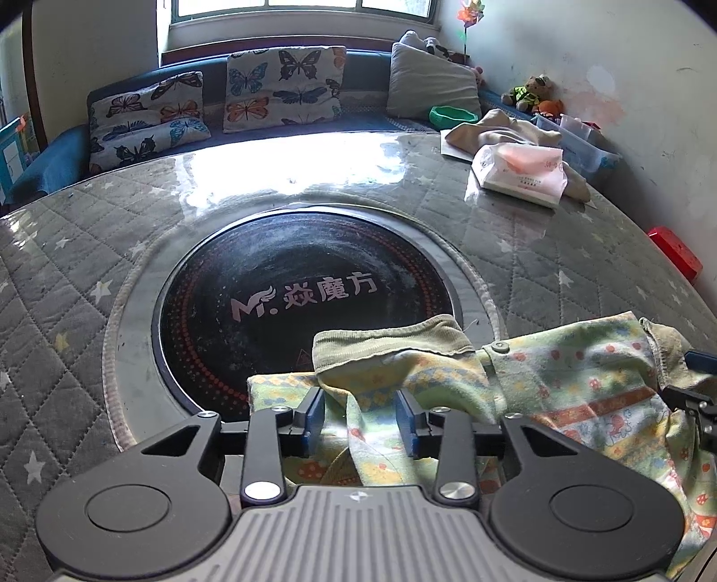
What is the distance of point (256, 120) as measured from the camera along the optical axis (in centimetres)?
132.4

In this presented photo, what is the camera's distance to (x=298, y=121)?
4.566 feet

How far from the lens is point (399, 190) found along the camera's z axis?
1.184 feet

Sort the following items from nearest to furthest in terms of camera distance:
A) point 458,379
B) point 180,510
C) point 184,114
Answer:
point 180,510 < point 458,379 < point 184,114

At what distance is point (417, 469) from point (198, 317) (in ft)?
0.59

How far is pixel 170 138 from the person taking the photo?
3.680 feet

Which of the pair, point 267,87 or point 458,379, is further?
point 267,87

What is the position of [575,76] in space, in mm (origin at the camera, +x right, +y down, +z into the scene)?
(1168, -1297, 1172)

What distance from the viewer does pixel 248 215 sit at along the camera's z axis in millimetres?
306

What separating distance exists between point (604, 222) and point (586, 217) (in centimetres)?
4.1

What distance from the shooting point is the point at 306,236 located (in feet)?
0.96

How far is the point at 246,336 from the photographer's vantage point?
8.51 inches

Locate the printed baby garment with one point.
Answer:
[578,381]

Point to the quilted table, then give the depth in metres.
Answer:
[538, 251], 0.317 metres

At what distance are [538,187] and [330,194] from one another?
0.27 meters

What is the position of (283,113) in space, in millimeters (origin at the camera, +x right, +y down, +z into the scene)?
(-371, -961, 1355)

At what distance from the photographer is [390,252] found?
0.947ft

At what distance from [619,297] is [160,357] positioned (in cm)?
43.5

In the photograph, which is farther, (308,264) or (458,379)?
(308,264)
